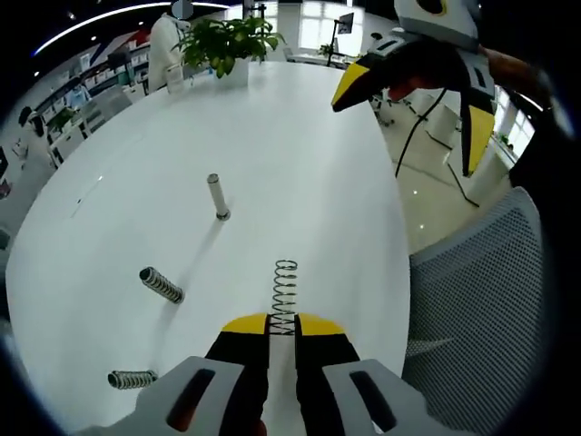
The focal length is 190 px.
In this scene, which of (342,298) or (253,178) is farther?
(253,178)

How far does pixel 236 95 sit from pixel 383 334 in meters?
0.686

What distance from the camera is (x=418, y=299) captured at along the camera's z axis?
169 millimetres

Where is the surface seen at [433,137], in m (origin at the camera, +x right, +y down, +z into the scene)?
(2.646, -1.592, 2.402)

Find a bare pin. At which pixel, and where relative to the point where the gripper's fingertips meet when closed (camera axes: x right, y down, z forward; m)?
[216,196], offset (-0.074, -0.089, 0.071)

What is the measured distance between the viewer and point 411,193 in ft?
5.050

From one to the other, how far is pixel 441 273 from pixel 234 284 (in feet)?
0.717

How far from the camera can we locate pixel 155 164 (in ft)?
0.911

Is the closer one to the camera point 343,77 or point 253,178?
point 343,77

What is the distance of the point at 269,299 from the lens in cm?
16.4

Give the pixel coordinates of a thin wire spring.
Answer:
[283,289]

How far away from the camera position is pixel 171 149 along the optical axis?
1.004 feet

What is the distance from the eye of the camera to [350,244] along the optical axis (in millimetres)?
201

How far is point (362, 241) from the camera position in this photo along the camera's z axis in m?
0.205

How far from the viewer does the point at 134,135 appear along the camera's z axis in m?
0.368

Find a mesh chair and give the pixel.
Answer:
[481, 301]

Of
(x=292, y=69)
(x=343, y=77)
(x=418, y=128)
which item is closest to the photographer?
(x=343, y=77)

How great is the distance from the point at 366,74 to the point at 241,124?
1.040ft

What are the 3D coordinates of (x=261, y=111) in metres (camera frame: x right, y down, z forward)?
(-0.058, -0.284, 0.410)

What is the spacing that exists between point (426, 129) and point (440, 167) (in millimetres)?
1310
